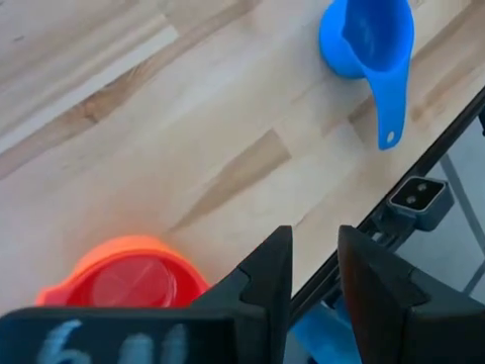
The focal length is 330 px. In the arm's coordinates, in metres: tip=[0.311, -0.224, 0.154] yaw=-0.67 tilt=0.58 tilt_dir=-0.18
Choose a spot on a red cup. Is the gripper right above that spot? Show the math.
Red cup: pixel (125, 285)
Spot straight below the gripper: (195, 194)
Gap right in the image ≈ -0.052 m
Gap up in the image ≈ -0.059 m
Image right, in the arm's axes = (cos(yaw), sin(yaw)) = (cos(-0.67), sin(-0.67)) = (0.784, -0.621)
Image up, in the arm's axes = (-sin(yaw), cos(yaw)) = (0.621, 0.784)
Move = gap right × image right + gap up × image up = -0.052 × (0.784, -0.621) + (-0.059) × (0.621, 0.784) = (-0.077, -0.014) m
Goal = tip + move = (0.311, -0.224) + (-0.077, -0.014) = (0.234, -0.238) m
Distance to move = √((-0.077)² + (-0.014)²) = 0.078 m
Lined up (within 0.02 m)? 0.078 ≥ 0.02, so no
